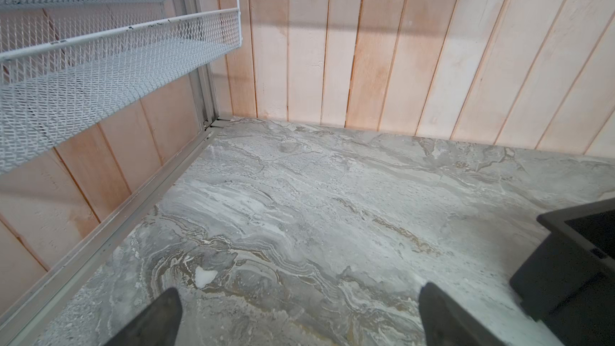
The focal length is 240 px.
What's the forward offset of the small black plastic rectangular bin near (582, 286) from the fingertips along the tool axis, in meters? Something like 0.048 m.
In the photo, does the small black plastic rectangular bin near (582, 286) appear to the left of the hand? no
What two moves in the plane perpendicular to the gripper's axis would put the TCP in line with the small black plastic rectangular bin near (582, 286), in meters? Move the gripper 0.195 m right and 0.061 m down.
